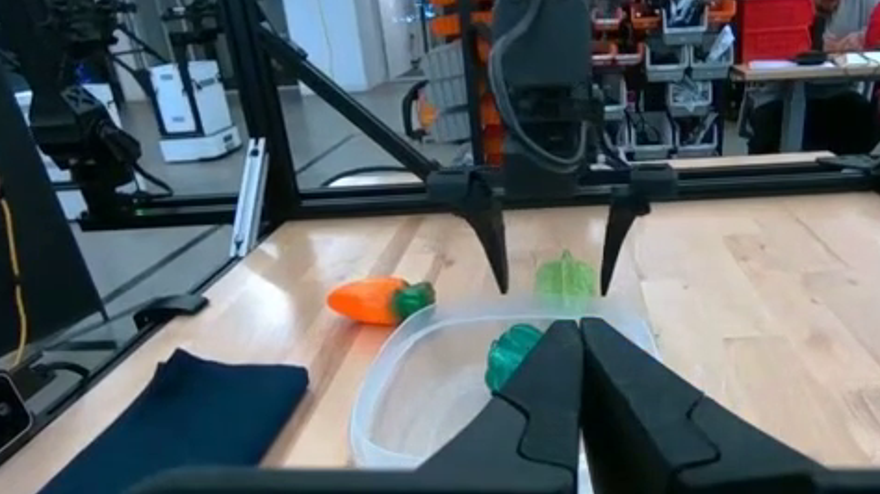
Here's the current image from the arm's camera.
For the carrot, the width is 4.0 centimetres.
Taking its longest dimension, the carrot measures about 9.4 centimetres.
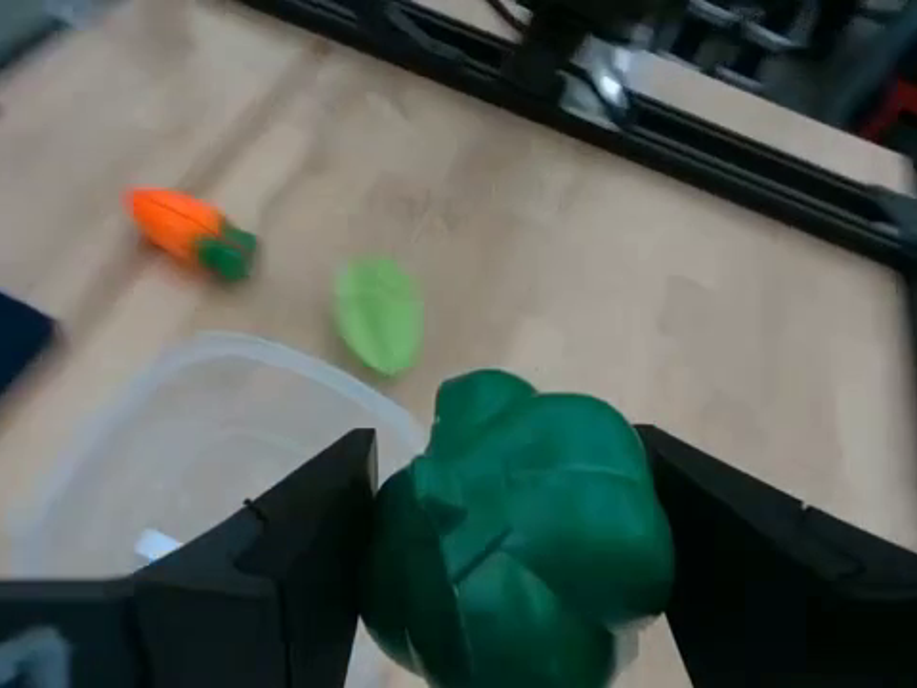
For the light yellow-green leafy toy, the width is 5.3 centimetres.
